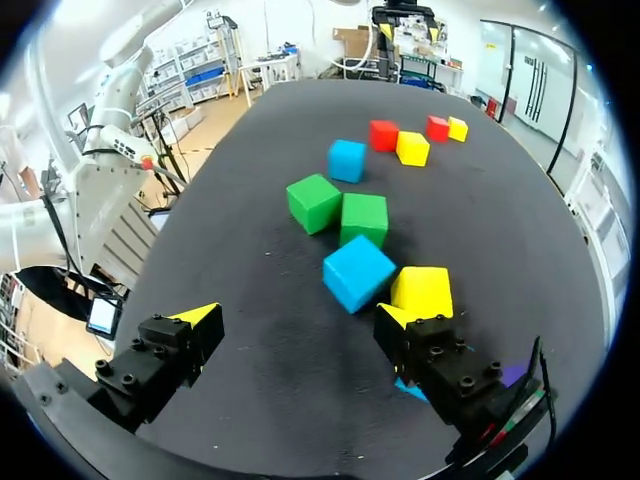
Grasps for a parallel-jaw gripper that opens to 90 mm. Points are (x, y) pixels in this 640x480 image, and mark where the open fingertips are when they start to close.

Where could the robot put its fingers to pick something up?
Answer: [[315, 267], [373, 319]]

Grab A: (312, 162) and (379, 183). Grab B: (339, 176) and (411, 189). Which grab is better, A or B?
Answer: A

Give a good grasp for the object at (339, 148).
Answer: [[322, 162], [373, 172]]

